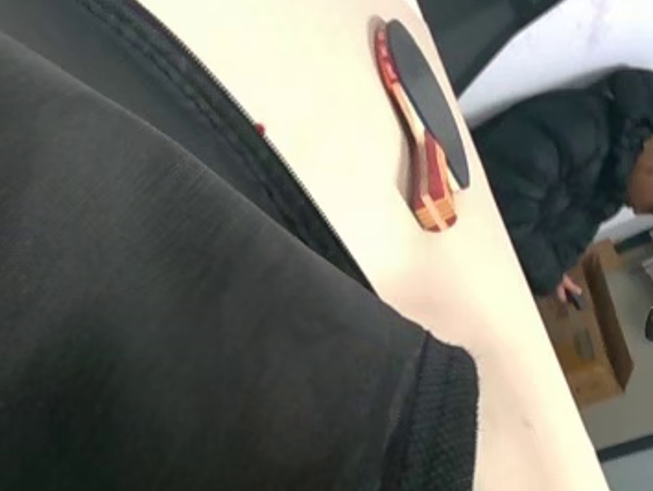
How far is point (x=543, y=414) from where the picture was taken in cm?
60.0
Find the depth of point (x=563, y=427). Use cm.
64.0
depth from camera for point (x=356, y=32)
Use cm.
58.3
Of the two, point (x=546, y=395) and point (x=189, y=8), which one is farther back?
point (x=546, y=395)
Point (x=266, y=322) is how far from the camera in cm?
11.9
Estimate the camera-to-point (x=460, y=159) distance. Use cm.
63.9
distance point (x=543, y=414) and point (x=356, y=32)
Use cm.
34.9
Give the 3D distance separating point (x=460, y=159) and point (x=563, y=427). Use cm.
25.7
